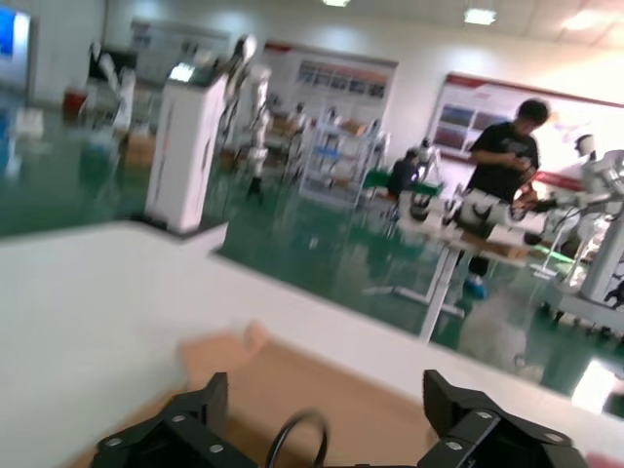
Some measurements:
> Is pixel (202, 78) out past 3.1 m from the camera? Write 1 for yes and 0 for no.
0
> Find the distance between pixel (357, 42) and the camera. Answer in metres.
About 6.74 m from the camera.
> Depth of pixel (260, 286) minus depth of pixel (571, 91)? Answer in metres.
Something like -5.15 m.
